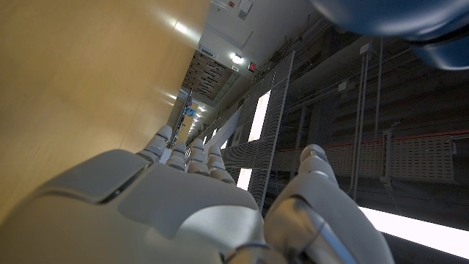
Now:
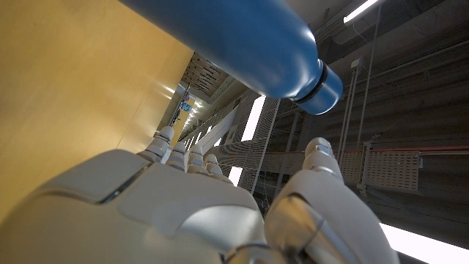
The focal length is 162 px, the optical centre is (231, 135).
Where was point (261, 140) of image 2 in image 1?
[269, 138]
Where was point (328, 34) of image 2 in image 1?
[329, 24]
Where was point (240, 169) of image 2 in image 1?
[250, 169]
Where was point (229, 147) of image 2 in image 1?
[236, 149]
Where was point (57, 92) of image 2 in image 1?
out of view
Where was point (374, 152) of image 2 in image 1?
[396, 140]
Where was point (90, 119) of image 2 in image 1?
[61, 129]
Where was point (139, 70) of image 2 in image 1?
[130, 62]
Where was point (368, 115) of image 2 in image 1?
[381, 102]
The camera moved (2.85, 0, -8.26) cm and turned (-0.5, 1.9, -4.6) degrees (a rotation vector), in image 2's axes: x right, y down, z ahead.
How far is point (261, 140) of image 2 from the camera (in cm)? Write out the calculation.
In image 1: (269, 138)
Lens distortion: small
Without the rotation = (269, 138) rotated by (0.5, -1.9, 4.6) degrees = (263, 139)
Parallax in x = 263 - 261 = 2 px, too small to triangulate
Depth ≈ 340.9 cm
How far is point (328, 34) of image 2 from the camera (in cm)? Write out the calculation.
In image 1: (329, 24)
Lens distortion: small, but non-square pixels can throw off triangulation
Depth ≈ 438.2 cm
